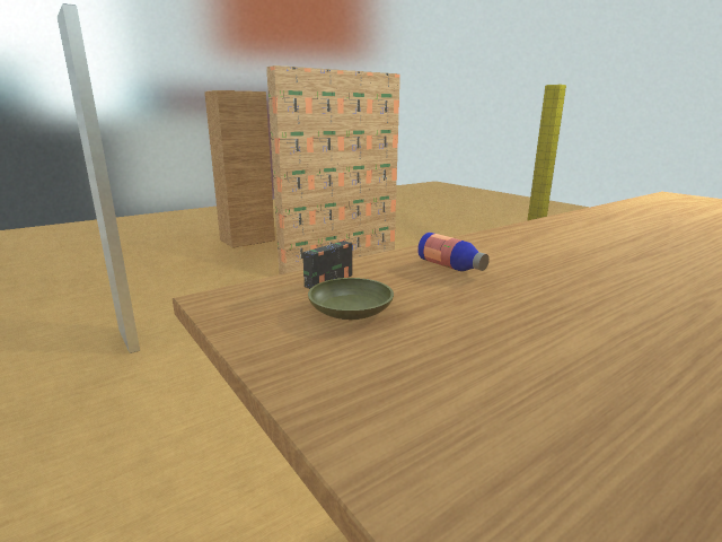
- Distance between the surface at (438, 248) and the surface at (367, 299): 20.4 cm
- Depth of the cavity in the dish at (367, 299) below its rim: 2.1 cm
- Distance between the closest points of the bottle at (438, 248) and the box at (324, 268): 14.5 cm
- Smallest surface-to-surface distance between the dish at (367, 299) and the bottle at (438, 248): 16.8 cm
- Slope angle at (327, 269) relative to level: 90 deg
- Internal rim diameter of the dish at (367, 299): 11.6 cm
